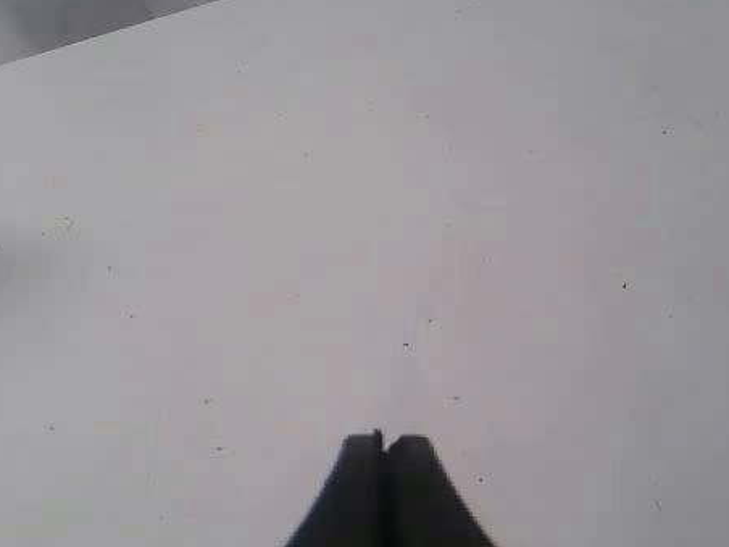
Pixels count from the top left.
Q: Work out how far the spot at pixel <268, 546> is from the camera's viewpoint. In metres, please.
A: 0.279 m
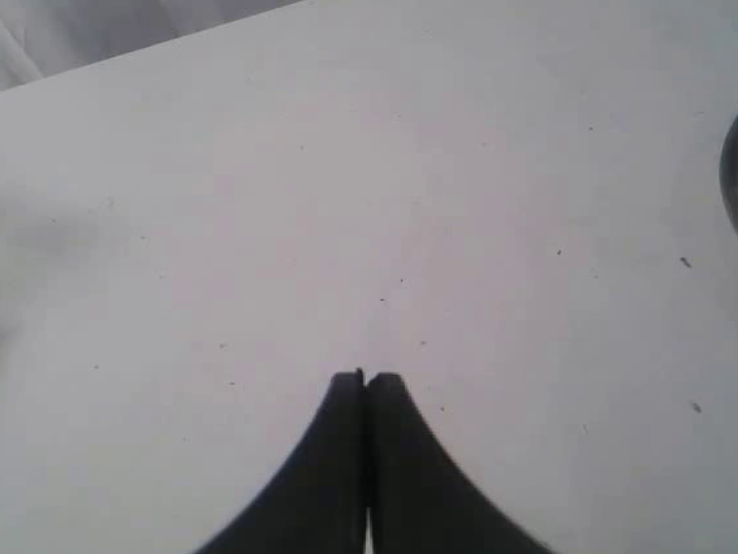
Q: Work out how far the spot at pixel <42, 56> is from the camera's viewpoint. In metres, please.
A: 0.770 m
